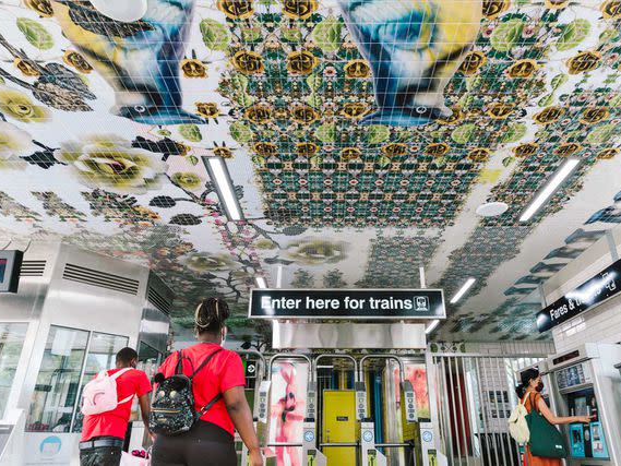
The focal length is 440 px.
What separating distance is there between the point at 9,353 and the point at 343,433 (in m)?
6.01

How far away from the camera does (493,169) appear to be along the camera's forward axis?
4.14 meters

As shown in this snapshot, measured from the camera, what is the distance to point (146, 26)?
278 centimetres

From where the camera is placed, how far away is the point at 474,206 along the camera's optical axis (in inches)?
189

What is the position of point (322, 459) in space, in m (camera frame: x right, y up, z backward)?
(0.16, -3.02, -5.92)

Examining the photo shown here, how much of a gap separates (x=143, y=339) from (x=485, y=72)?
5.91 m

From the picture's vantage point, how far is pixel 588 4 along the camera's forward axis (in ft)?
8.35

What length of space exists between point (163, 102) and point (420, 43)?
1911mm

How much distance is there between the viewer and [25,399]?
5.27 meters

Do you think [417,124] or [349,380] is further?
[349,380]

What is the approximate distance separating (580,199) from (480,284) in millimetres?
2876

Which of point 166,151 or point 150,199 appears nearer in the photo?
point 166,151

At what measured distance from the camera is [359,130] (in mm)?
3646

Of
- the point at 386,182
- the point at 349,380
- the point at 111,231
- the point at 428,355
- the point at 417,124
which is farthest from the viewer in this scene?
the point at 349,380

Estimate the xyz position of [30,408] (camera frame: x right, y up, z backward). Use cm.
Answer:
(-326, -204, -527)

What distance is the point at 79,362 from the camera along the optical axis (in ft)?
19.2

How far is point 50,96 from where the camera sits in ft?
11.2

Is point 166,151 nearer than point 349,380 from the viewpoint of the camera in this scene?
Yes

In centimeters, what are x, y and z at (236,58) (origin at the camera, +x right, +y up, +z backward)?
(-50, 117, -299)

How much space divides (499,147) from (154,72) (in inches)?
112

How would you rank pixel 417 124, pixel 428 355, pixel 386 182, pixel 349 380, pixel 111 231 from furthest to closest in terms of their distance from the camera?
pixel 349 380, pixel 428 355, pixel 111 231, pixel 386 182, pixel 417 124

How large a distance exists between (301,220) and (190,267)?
2463 mm

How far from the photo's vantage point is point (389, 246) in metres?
5.84
